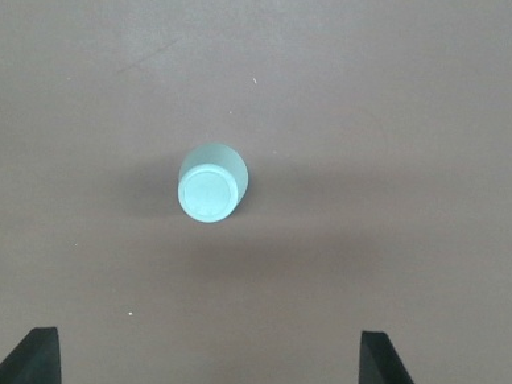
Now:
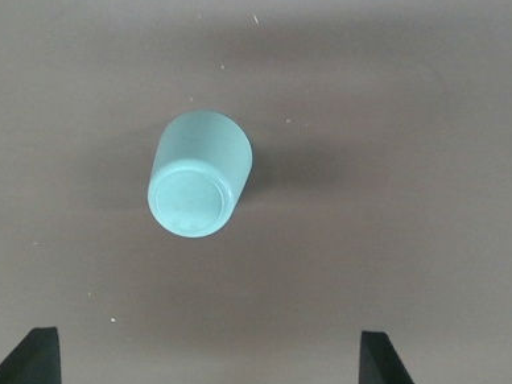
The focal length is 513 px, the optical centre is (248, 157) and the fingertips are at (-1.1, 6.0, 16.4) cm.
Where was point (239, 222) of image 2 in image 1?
[237, 228]
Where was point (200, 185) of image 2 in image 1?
[215, 182]
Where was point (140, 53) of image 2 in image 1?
[173, 100]
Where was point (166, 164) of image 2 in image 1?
[192, 168]
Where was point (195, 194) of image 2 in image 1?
[212, 188]
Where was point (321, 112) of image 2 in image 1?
[299, 147]
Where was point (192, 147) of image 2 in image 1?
[210, 158]
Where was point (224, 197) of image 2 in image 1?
[232, 192]
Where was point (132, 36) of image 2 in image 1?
[169, 88]
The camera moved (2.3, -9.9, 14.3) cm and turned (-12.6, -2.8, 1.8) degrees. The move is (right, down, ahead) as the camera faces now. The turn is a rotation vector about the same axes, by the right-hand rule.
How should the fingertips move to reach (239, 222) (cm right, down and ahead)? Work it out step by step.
Same point in image 1: (237, 228)
Lens distortion: small
Without the rotation = (237, 228) rotated by (12.6, 2.8, -1.8) degrees = (263, 115)
Parallax in y = 115 − 222 = -107 px
Pixels from centre = 115 − 157 = -42 px
Depth = (focal length × move down − pixels from centre × move ahead) / parallax = (513 × (-9.9) − (-42) × 14.3) / (-107) = (-5078.7 − (-600.6)) / (-107) = -4478.1 / (-107) = 41.9 cm
Right of the camera = (x − centre x) × depth / focal length = (239 − 248) × 41.9 / 513 = -0.7 cm
Down from the camera = (y − centre y) × depth / focal length = (222 − 157) × 41.9 / 513 = 5.3 cm
Offset = (right, down, depth) − fingertips = (-0.7, 5.3, 41.9) − (-1.1, 6.0, 16.4) = (0.4, -0.7, 25.5) cm
Between the fingers? no
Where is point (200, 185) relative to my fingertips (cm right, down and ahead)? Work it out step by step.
Same point in image 1: (215, 182)
Lens distortion: small
Without the rotation = (215, 182) rotated by (12.6, 2.8, -1.8) degrees = (239, 69)
Parallax in y = 69 − 185 = -116 px
Pixels from centre = 69 − 157 = -88 px
Depth = (focal length × move down − pixels from centre × move ahead) / parallax = (513 × (-9.9) − (-88) × 14.3) / (-116) = (-5078.7 − (-1258.4)) / (-116) = -3820.3 / (-116) = 32.9 cm
Right of the camera = (x − centre x) × depth / focal length = (200 − 248) × 32.9 / 513 = -3.1 cm
Down from the camera = (y − centre y) × depth / focal length = (185 − 157) × 32.9 / 513 = 1.8 cm
Offset = (right, down, depth) − fingertips = (-3.1, 1.8, 32.9) − (-1.1, 6.0, 16.4) = (-2.0, -4.2, 16.5) cm
Between the fingers? no
